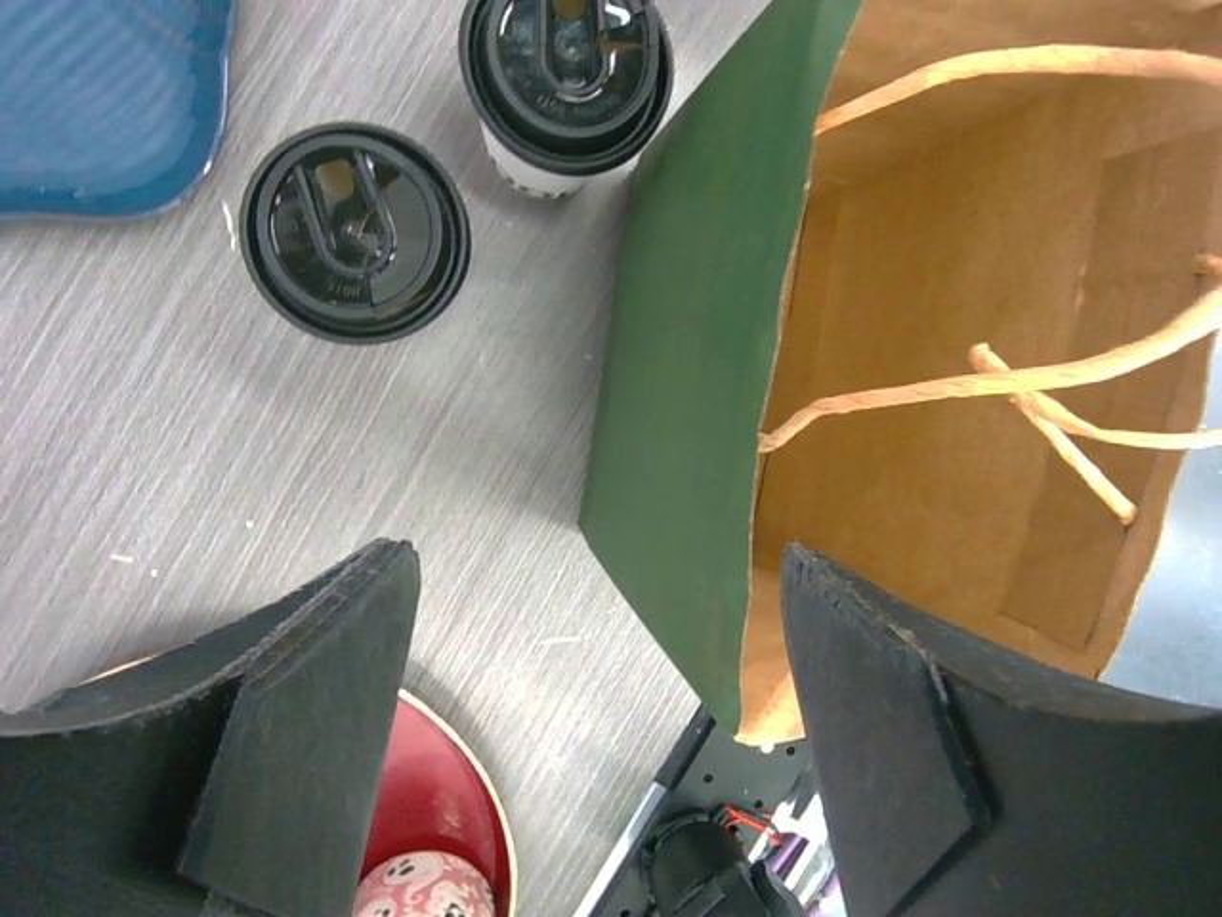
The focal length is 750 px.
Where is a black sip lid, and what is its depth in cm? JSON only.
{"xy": [566, 75], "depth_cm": 29.8}
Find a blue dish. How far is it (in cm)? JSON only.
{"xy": [111, 85], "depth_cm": 36.4}
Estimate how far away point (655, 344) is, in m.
0.303
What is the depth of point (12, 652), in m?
0.393
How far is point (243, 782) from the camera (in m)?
0.077
